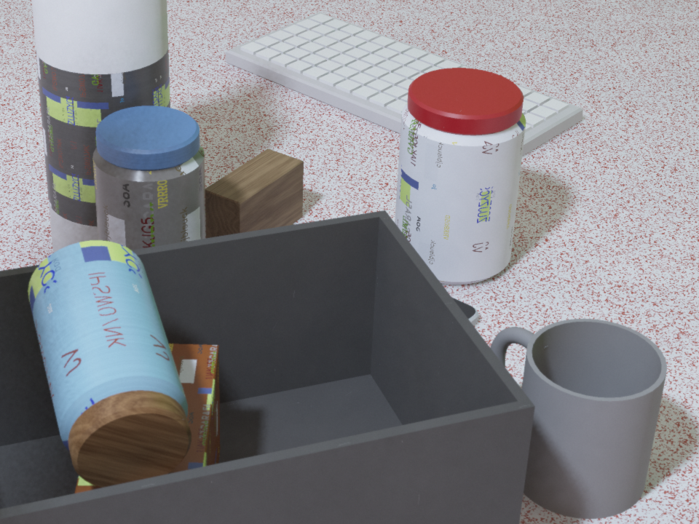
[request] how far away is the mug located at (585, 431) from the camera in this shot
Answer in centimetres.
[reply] Depth: 78.8 cm.
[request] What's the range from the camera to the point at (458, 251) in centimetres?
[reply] It's 100.0 cm away.
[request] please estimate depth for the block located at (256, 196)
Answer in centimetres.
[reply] 102.5 cm or so.
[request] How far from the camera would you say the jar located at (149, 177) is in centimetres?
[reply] 90.4 cm or so.
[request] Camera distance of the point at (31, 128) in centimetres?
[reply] Approximately 119.9 cm.
